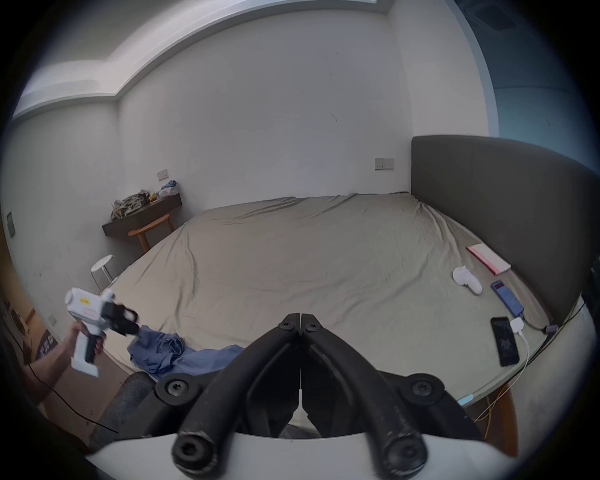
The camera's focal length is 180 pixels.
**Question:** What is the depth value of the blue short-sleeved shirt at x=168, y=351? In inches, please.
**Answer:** 12.4 inches

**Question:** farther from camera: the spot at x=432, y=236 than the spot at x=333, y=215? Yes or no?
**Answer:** no

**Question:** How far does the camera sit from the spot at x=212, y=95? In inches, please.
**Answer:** 43.2 inches

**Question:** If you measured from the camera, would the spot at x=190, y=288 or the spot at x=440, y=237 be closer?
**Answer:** the spot at x=190, y=288

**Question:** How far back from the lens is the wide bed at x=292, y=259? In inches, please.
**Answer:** 26.7 inches

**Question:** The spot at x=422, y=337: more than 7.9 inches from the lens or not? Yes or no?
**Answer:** yes

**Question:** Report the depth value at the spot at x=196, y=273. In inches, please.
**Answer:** 25.7 inches

